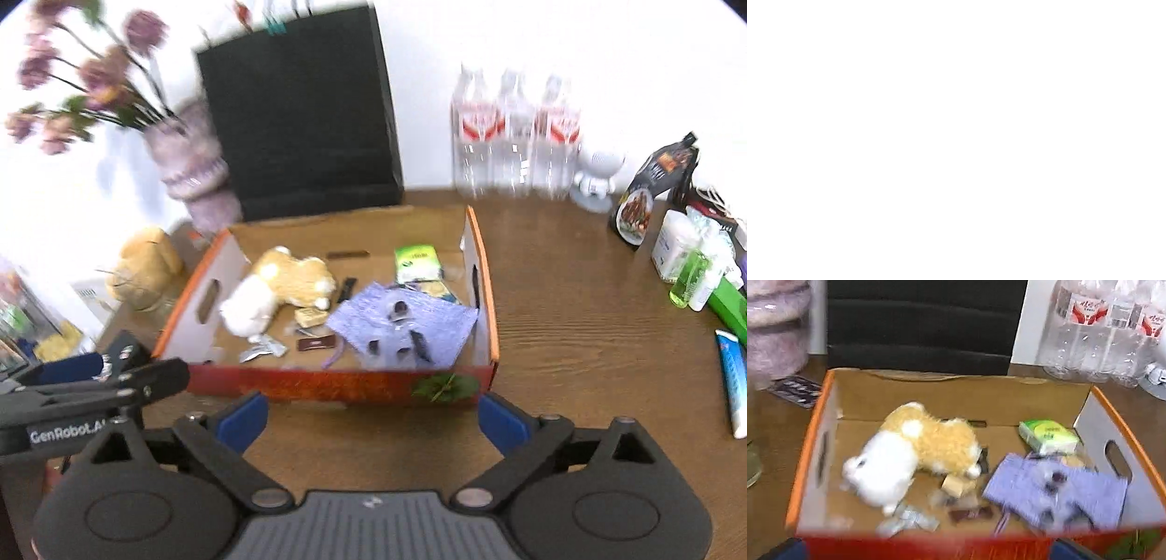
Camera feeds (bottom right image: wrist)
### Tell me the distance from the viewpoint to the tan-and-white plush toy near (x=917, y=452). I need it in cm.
~37.2 centimeters

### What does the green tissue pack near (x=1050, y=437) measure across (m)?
~0.070 meters

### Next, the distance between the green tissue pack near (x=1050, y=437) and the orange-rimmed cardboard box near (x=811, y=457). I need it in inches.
~10.4 inches

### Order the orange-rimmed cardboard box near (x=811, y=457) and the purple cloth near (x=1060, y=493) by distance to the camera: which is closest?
the orange-rimmed cardboard box

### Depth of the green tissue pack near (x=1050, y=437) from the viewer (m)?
~0.424 meters

